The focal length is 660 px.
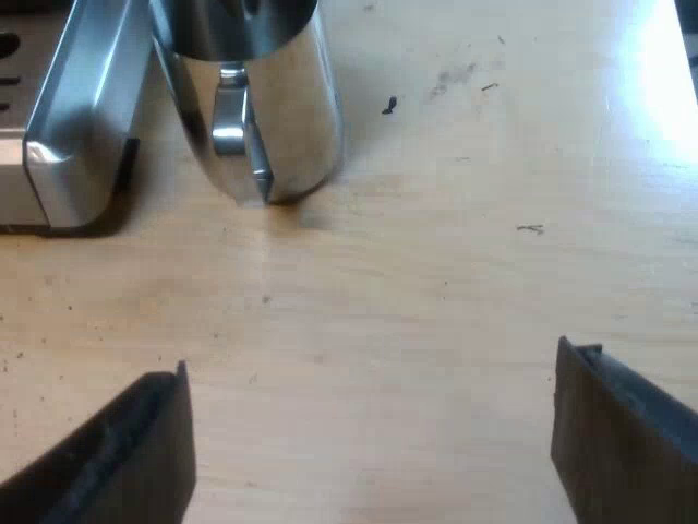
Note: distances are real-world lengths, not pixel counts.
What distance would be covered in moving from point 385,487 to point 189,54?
7.67 inches

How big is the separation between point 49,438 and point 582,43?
345 mm

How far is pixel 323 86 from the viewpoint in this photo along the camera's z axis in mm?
302

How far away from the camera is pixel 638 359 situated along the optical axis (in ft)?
0.941

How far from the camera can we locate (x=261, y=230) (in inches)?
13.09

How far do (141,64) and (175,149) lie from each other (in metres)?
0.047

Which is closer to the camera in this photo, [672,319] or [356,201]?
[672,319]

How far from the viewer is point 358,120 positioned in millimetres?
367

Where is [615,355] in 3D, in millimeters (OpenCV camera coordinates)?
(110, 35, 289)

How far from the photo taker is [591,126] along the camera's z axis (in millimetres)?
355

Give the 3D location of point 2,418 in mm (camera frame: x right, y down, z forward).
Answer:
(-154, 62, 290)

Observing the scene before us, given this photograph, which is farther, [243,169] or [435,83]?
[435,83]

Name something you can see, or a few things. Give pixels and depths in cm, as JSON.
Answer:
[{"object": "polished steel jug", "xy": [284, 98], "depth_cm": 28.5}]

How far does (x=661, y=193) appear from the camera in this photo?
330 mm

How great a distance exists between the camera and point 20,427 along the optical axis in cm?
28.7

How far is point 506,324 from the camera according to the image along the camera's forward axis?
298mm

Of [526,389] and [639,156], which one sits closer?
[526,389]

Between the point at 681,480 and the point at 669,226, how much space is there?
0.889 feet
